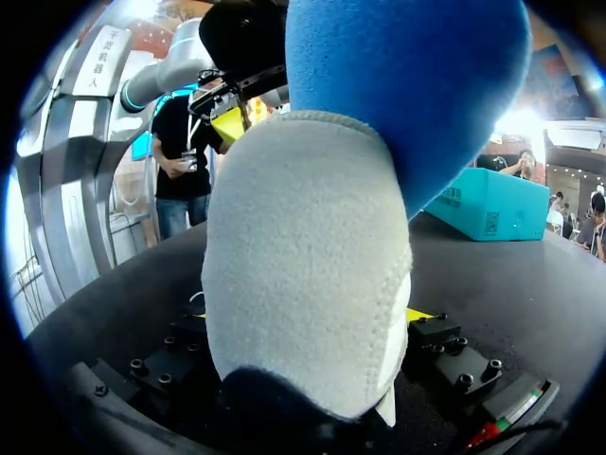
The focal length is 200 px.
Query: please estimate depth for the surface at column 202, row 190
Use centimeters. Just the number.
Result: 93.7
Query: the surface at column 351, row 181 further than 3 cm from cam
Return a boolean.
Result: True
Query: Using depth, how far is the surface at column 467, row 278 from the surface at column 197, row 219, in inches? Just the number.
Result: 45.5
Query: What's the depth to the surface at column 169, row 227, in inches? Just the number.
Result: 33.4
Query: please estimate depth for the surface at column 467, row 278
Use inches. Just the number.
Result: 7.4
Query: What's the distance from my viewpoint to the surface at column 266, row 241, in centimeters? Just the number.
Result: 4.2
